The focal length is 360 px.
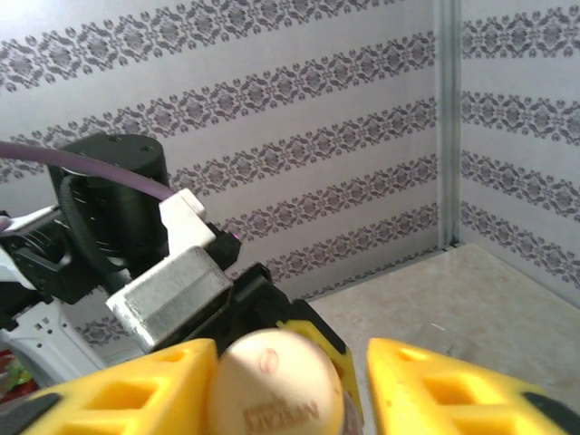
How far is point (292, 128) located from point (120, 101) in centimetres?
32.2

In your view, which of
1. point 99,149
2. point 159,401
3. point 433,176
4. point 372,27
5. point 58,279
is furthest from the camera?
point 433,176

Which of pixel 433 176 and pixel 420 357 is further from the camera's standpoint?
pixel 433 176

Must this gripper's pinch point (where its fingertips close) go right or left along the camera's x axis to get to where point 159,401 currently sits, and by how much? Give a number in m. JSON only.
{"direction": "left", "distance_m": 0.024}

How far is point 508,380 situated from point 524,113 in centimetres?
73.3

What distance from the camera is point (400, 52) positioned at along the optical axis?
0.73m

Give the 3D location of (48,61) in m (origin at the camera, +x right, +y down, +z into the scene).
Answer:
(-0.390, -0.258, 0.569)

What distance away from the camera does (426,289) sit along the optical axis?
0.79 meters

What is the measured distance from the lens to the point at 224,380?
0.275 ft

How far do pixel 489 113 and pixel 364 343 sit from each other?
20.80 inches

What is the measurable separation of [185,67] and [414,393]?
2.220ft

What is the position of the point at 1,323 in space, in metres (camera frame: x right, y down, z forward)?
(-0.331, 0.118, 0.405)

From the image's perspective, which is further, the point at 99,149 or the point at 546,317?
the point at 546,317

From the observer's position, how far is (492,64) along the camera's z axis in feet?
2.22

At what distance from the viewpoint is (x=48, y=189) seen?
2.108ft

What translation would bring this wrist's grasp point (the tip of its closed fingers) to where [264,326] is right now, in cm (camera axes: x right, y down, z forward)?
(-1.5, 2.2, 10.2)

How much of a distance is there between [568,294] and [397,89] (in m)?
0.53

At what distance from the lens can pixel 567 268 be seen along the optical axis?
26.17 inches

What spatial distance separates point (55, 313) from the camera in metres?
0.45

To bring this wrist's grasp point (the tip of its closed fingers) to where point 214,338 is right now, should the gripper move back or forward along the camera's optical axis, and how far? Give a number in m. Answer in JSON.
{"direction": "forward", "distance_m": 0.092}

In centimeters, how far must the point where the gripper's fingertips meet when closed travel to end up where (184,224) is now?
9.1

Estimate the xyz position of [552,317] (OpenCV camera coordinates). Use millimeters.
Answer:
(487, 179, 655)

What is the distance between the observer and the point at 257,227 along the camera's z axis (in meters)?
0.80

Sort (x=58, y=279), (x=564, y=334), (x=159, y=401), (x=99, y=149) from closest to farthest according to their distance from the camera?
(x=159, y=401)
(x=99, y=149)
(x=58, y=279)
(x=564, y=334)

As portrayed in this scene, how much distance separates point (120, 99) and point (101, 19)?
123 millimetres

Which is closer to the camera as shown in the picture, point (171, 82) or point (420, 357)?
point (420, 357)

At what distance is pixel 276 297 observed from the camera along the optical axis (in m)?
0.21
